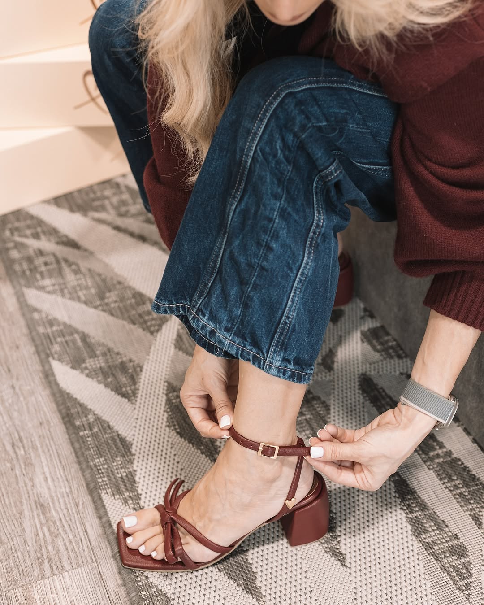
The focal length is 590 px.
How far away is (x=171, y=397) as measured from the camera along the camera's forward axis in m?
0.96

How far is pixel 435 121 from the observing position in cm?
57

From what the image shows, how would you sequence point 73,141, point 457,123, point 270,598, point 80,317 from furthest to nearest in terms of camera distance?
point 73,141 → point 80,317 → point 270,598 → point 457,123

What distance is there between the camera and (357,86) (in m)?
0.61

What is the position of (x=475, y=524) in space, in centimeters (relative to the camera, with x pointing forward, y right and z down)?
(78, 31, 30)

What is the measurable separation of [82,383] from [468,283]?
2.13 ft

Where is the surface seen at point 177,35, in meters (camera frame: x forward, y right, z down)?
(0.62, -0.07, -0.28)

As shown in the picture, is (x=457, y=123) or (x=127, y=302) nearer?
(x=457, y=123)

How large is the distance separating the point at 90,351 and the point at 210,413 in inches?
13.8

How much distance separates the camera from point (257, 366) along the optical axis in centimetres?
60

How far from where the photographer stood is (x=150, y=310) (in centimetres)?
112

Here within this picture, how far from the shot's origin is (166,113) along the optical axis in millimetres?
712

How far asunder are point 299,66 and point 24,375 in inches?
28.1

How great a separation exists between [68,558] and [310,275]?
502mm

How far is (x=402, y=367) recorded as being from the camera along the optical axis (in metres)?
0.98

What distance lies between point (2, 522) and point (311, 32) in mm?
739

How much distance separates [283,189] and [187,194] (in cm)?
25

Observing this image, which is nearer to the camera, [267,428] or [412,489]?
[267,428]

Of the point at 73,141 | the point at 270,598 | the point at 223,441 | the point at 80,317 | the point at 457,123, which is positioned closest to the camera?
the point at 457,123

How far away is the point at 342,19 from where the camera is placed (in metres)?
0.56

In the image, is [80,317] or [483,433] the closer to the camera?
[483,433]

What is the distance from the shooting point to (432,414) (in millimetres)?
679

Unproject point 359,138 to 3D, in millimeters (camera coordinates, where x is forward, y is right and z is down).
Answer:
(625, 125, -174)
